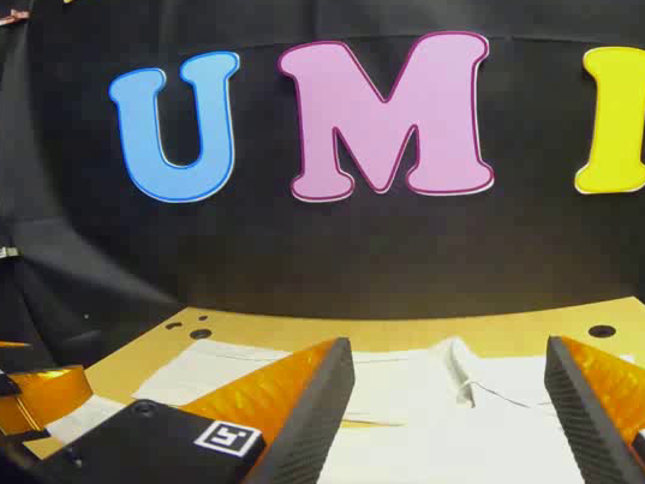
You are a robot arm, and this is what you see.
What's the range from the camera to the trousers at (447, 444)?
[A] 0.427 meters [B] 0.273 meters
A
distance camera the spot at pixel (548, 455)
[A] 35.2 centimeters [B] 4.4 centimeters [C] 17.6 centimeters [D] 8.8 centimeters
A
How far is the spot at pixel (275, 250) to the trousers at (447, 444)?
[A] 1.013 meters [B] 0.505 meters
B
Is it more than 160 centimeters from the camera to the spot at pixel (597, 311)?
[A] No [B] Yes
A
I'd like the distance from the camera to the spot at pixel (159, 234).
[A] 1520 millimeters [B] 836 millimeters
B
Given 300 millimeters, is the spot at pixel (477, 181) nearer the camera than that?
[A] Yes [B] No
B
